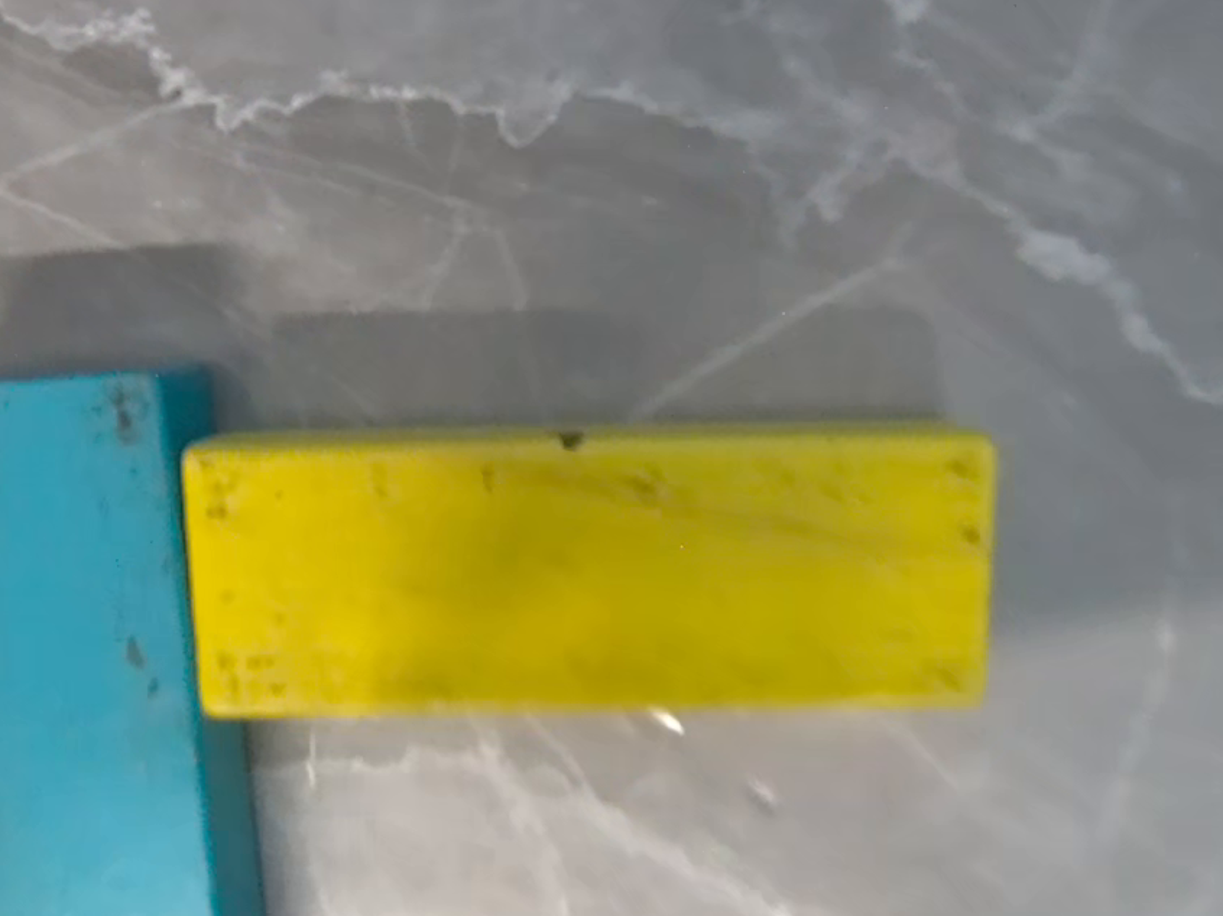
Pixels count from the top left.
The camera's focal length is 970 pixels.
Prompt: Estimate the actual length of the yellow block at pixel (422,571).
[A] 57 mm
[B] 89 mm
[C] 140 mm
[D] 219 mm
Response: [B] 89 mm

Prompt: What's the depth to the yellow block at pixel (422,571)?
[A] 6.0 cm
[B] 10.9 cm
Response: [B] 10.9 cm

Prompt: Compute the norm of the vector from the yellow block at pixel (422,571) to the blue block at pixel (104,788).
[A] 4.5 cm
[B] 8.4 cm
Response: [A] 4.5 cm

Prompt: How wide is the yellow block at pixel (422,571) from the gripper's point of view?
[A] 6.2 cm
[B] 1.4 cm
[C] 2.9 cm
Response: [C] 2.9 cm

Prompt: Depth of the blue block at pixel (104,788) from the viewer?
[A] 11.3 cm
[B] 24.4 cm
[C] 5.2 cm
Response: [A] 11.3 cm

